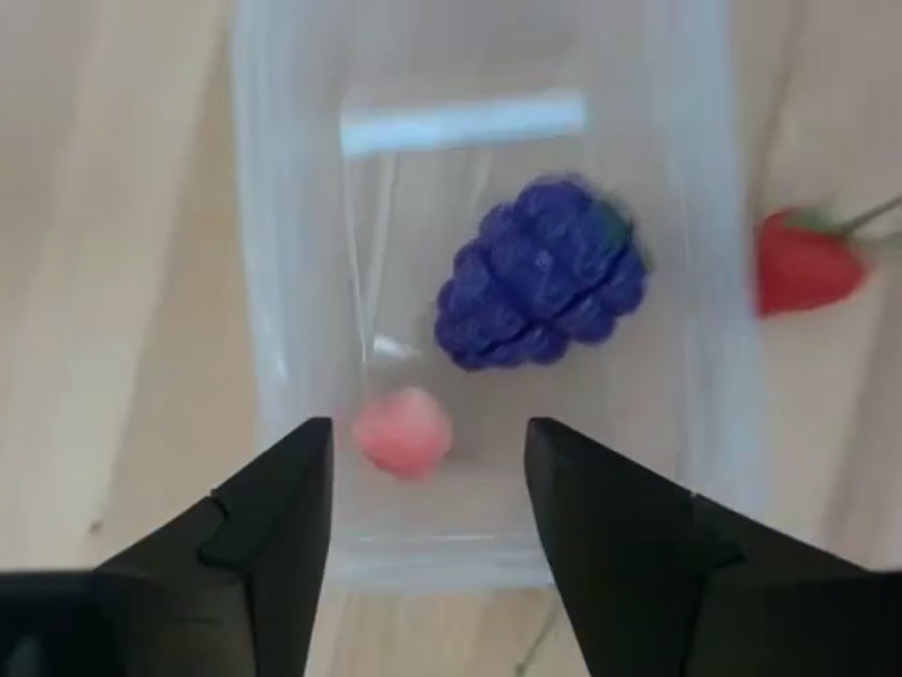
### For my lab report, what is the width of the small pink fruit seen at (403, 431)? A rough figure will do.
approximately 0.03 meters

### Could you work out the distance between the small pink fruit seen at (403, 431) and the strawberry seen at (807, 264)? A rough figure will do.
approximately 0.12 meters

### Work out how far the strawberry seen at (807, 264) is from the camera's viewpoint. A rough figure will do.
approximately 0.17 meters

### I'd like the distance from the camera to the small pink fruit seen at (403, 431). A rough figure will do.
approximately 0.18 meters

